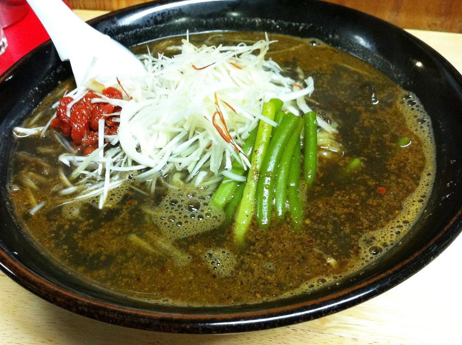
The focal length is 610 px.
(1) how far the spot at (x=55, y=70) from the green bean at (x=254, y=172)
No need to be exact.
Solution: Approximately 12 centimetres
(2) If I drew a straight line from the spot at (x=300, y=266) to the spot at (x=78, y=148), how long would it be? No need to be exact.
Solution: Approximately 11 centimetres
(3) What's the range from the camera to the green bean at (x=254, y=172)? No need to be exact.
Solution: Approximately 25 centimetres
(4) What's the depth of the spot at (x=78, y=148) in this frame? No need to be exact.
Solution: Approximately 27 centimetres
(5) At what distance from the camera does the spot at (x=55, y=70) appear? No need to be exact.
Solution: Approximately 30 centimetres
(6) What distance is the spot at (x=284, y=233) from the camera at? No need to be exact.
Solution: Approximately 24 centimetres
